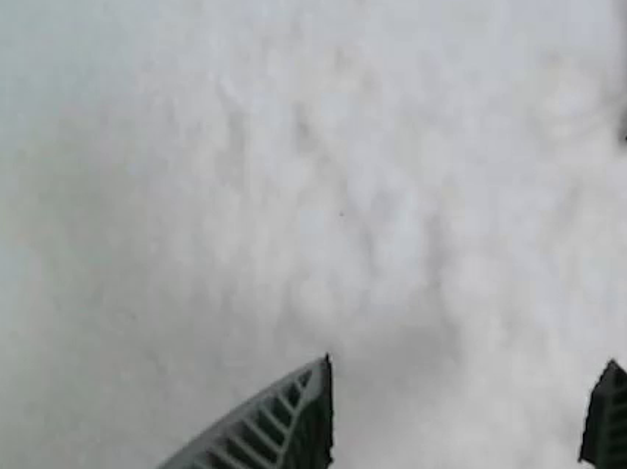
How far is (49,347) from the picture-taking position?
17.4 centimetres

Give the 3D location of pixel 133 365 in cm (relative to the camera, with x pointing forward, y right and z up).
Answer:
(16.8, -4.4, -3.2)

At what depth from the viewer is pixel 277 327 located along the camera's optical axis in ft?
0.53

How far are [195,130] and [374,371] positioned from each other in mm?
76

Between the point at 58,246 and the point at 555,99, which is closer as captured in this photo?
the point at 555,99

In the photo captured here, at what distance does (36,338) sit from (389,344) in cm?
9.0

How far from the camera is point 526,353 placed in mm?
148

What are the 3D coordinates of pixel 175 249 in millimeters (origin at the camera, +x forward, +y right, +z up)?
(171, -34, -4)

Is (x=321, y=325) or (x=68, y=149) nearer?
(x=321, y=325)

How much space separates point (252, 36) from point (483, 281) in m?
0.09

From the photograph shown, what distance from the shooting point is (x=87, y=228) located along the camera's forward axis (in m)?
0.18

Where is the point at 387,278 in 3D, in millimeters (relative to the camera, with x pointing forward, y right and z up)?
(158, 18, -10)

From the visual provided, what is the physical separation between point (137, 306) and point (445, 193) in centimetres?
8.1

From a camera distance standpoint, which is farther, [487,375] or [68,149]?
[68,149]

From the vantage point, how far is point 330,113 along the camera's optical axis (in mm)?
167

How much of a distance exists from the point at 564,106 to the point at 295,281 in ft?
0.25

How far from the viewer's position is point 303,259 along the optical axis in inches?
6.41

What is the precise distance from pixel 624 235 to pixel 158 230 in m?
0.11

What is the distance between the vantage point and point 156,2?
0.601 feet

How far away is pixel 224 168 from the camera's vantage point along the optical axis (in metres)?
0.17

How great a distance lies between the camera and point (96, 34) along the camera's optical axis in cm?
18.6
